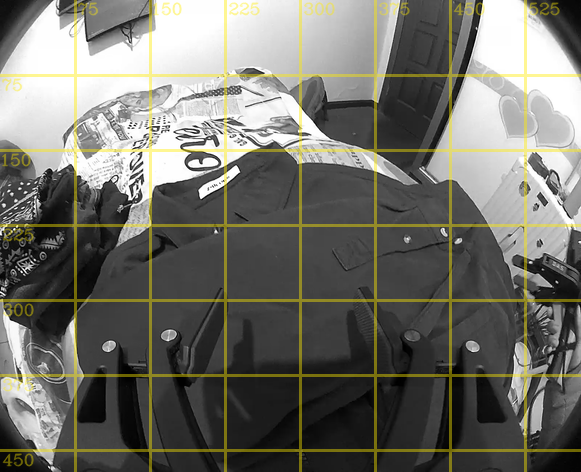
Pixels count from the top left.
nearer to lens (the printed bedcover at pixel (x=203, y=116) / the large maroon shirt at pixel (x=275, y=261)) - The large maroon shirt
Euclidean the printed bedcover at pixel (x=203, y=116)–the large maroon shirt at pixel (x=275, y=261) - 52.4 centimeters
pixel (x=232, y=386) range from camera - 12.6 centimeters
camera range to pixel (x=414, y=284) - 15.9 centimeters
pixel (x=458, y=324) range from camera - 13.4 centimeters
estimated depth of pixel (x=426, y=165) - 113.6 centimeters
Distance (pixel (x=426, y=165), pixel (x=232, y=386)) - 143.4 centimeters
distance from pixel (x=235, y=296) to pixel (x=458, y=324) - 18.9 centimeters
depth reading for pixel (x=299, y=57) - 122.3 centimeters
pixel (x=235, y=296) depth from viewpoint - 17.5 centimeters
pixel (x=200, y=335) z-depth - 7.5 centimeters
